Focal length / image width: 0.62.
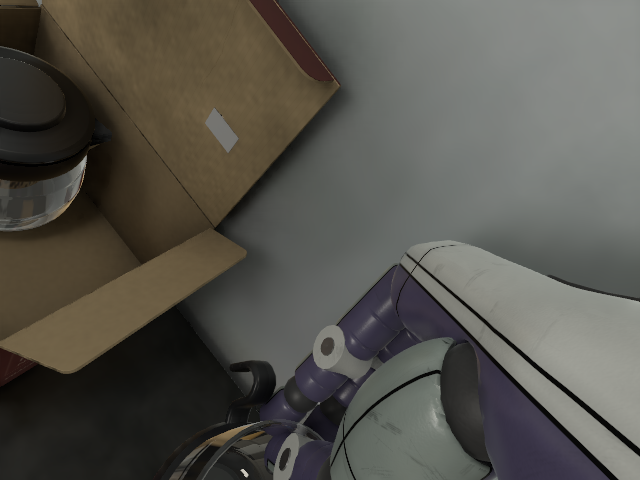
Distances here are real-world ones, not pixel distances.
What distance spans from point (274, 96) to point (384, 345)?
0.146 metres

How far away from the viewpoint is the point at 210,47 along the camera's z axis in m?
0.228

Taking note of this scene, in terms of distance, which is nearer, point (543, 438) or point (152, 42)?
point (543, 438)

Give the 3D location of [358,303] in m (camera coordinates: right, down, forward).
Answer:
(0.013, 0.022, 0.141)

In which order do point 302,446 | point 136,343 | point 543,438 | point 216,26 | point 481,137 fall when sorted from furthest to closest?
1. point 136,343
2. point 216,26
3. point 481,137
4. point 302,446
5. point 543,438

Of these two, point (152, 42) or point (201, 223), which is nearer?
point (152, 42)

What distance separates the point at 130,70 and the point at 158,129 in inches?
1.61

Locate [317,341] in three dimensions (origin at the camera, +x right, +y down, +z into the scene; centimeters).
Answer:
(-0.1, 3.7, 14.8)

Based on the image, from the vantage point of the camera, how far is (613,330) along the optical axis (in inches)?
2.30

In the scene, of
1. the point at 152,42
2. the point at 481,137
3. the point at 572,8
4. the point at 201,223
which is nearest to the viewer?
the point at 572,8

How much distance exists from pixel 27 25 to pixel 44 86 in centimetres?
7.1

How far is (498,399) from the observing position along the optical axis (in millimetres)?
64

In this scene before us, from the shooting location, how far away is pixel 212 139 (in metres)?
0.259

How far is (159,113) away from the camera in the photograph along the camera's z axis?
10.88 inches

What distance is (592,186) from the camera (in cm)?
17.2

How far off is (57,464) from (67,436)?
18 millimetres

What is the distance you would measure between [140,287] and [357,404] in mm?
182

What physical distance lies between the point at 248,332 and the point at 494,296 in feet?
0.968

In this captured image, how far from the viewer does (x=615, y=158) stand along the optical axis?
164mm

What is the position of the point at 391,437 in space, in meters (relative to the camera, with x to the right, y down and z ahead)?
(0.014, 0.039, 0.080)

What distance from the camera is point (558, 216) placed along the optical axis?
0.184 meters

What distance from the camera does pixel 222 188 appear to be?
0.274 metres

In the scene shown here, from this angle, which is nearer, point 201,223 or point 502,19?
point 502,19
